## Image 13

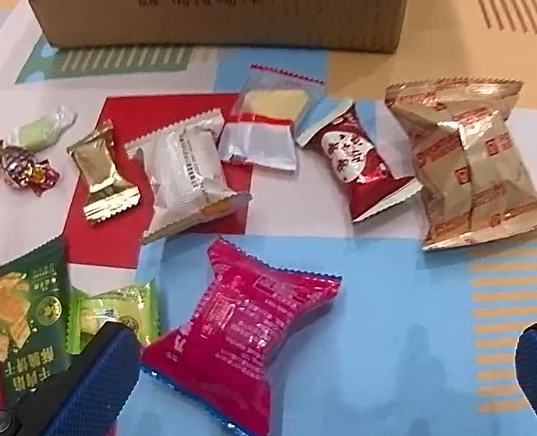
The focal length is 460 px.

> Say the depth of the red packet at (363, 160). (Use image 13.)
19.6 cm
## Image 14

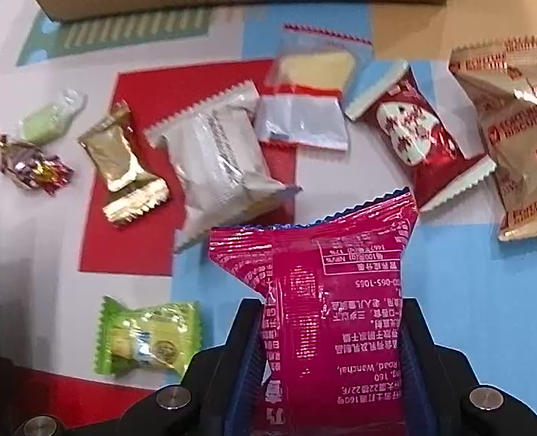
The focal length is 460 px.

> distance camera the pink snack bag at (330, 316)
10.0 cm
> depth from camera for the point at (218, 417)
7.3 cm
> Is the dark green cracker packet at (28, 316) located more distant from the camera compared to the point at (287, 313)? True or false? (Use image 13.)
true
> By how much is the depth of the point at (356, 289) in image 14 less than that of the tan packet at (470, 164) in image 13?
7.1 cm
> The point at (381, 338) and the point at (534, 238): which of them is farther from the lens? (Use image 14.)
the point at (534, 238)
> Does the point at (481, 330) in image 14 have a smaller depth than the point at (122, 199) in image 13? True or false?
true
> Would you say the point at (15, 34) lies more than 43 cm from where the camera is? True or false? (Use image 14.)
false
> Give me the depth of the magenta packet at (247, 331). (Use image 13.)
15.8 cm
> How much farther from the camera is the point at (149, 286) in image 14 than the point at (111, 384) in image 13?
8.7 cm
